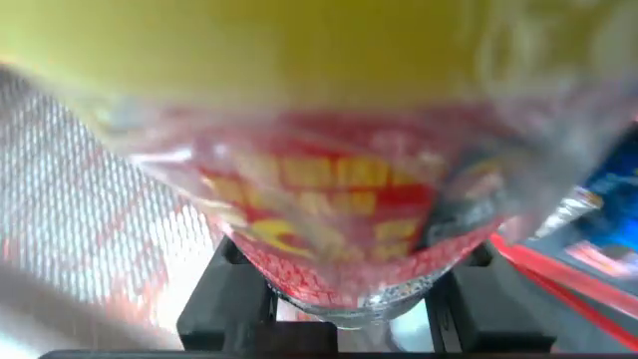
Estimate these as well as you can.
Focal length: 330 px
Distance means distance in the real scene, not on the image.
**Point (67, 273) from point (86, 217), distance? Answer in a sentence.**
The actual distance between point (67, 273) and point (86, 217) is close to 62 millimetres.

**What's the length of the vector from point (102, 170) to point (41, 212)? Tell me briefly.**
The estimated distance from point (41, 212) to point (102, 170) is 79 millimetres.

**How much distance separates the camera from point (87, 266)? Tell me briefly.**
In camera coordinates, point (87, 266) has a depth of 353 millimetres.

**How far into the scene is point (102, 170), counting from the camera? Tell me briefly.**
Along the camera's viewing axis, point (102, 170) is 388 millimetres out.

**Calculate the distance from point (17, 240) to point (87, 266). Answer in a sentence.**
Point (87, 266) lies at a distance from point (17, 240) of about 84 millimetres.

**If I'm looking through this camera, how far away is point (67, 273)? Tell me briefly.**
Point (67, 273) lies at roughly 349 millimetres from the camera.

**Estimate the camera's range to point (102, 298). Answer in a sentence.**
In this image, the depth of point (102, 298) is roughly 344 millimetres.

